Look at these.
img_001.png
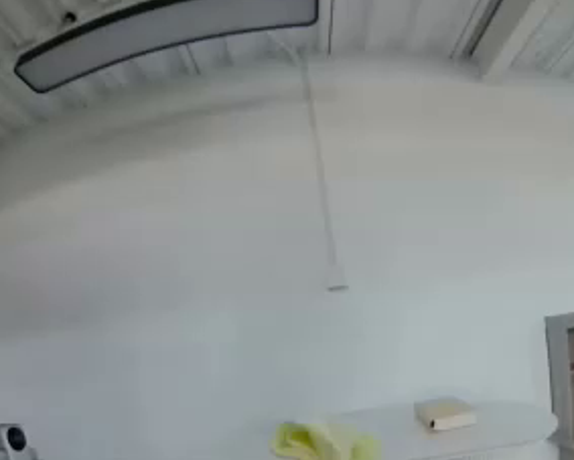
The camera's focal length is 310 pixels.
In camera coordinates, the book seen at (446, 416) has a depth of 71.7 centimeters.
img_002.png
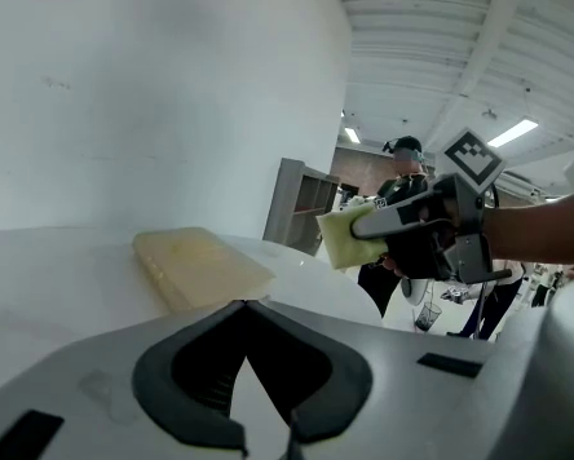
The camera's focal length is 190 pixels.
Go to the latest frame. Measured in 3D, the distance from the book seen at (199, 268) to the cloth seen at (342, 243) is 20.2 centimeters.
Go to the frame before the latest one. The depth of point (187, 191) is 145.4 centimeters.
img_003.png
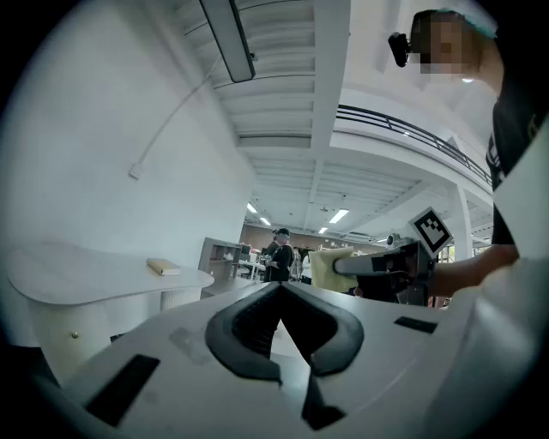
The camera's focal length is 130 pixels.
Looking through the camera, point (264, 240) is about 465.9 centimeters away.
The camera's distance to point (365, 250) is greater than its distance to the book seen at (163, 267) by 394.4 centimeters.
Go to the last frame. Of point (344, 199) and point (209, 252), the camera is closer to point (209, 252).
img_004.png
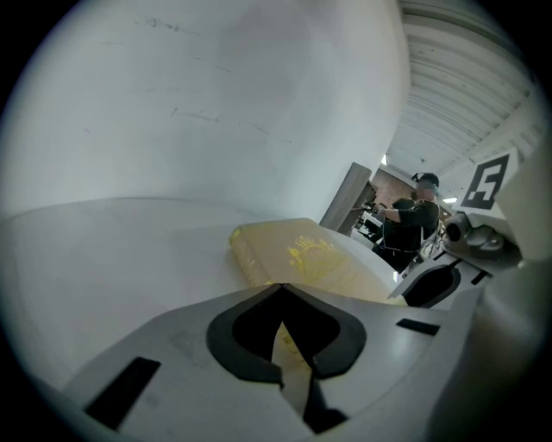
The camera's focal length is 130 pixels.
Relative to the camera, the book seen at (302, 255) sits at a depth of 15.8 centimeters.
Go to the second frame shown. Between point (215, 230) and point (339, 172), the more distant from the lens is point (339, 172).
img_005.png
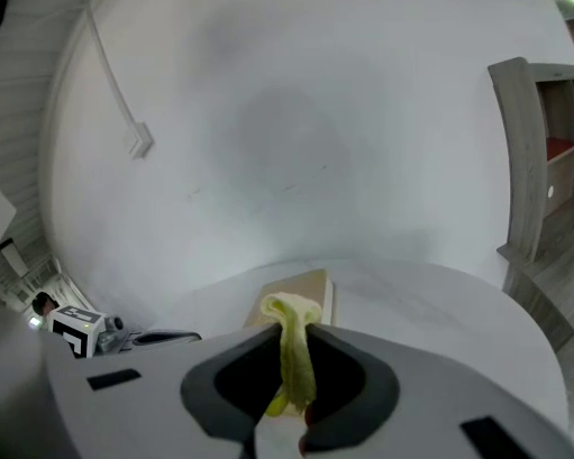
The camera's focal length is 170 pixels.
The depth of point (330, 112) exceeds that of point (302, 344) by 25.6 centimeters.
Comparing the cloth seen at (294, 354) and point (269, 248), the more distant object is point (269, 248).
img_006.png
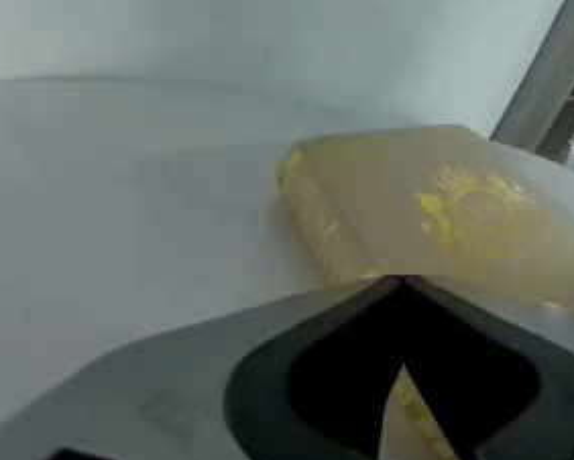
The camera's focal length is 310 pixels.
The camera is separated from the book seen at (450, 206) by 14.6 centimeters.
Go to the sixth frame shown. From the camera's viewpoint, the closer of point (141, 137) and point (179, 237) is point (179, 237).
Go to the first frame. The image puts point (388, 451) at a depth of 65.0 centimeters.
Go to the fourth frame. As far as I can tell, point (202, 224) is 20.0 centimeters from the camera.
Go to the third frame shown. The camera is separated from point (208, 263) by 138.2 centimeters.
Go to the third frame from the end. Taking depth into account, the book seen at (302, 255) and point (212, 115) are 29.0 centimeters apart.
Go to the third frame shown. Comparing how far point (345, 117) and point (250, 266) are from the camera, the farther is point (250, 266).
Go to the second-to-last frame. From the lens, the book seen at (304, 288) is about 27.2 centimeters away.
